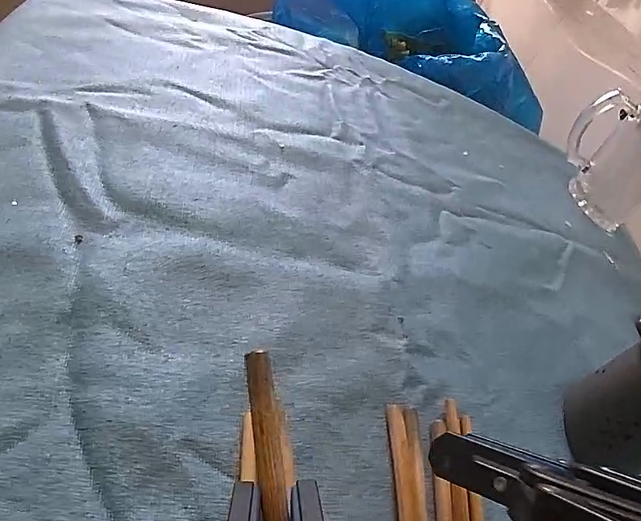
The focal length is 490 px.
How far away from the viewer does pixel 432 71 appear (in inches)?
22.52

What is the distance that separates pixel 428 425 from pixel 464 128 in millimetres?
348

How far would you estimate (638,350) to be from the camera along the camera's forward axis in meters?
0.242

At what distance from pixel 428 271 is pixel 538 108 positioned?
603 millimetres

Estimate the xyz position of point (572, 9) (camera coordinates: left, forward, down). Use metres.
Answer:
(-0.513, 0.823, -0.541)

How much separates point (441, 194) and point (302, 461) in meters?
0.246

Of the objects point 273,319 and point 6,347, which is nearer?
point 6,347

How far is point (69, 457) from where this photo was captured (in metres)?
0.151

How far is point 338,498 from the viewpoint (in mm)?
185

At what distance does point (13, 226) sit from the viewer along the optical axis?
204 mm

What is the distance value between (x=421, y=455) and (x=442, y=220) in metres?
0.184

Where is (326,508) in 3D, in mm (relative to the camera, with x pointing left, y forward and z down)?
(-4, 180, 99)

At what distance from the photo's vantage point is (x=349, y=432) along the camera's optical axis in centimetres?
20.7

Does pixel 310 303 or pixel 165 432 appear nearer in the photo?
pixel 165 432

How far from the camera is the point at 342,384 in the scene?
0.730 ft

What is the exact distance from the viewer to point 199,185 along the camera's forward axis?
26.9cm

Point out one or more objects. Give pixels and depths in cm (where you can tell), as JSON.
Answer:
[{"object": "glass mug", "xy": [621, 161]}, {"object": "blue towel", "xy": [200, 217], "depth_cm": 25.4}]
